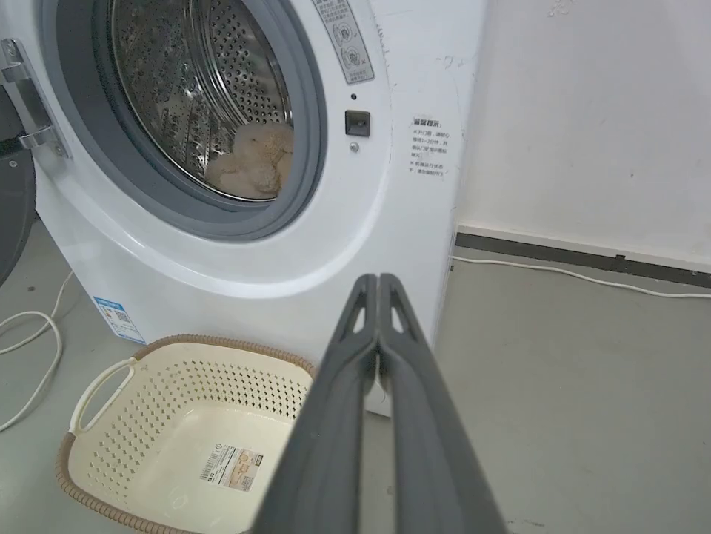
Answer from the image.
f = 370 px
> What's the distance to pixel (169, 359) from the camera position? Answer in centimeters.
around 57.2 centimeters
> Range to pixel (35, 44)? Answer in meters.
around 0.393 meters
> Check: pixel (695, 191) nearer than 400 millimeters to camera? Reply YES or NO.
NO
